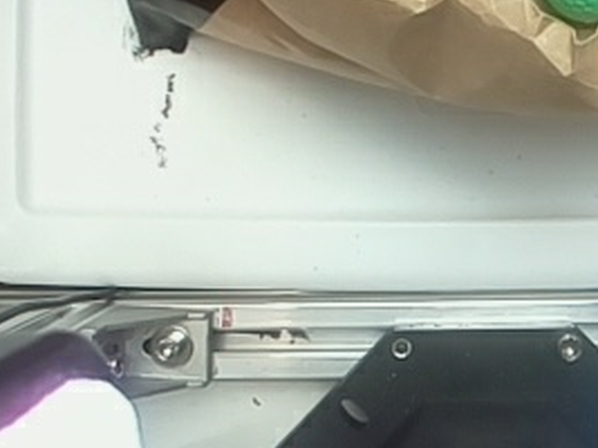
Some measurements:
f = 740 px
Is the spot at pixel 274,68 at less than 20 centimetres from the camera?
nope
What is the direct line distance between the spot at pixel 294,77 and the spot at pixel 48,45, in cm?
9.9
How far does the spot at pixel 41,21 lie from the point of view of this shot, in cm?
29.5
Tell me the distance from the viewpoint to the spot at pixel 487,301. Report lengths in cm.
28.2
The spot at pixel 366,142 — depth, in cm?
28.2
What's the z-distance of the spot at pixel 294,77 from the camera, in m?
0.284
